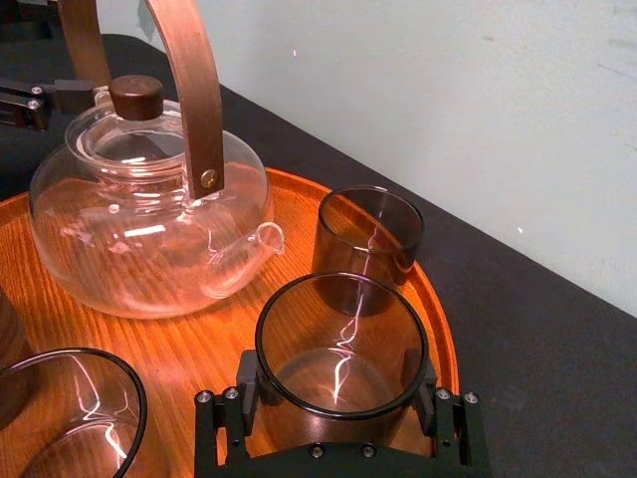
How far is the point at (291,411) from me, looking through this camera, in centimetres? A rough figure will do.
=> Approximately 15 centimetres.
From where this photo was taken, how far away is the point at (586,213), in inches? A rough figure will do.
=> Roughly 12 inches.
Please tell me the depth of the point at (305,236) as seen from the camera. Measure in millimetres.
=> It's about 313 millimetres away.
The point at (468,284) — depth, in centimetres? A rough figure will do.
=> I'd estimate 30 centimetres.
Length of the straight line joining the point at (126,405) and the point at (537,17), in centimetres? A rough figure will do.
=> Estimated: 34 centimetres.
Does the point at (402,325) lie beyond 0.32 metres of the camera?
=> nope
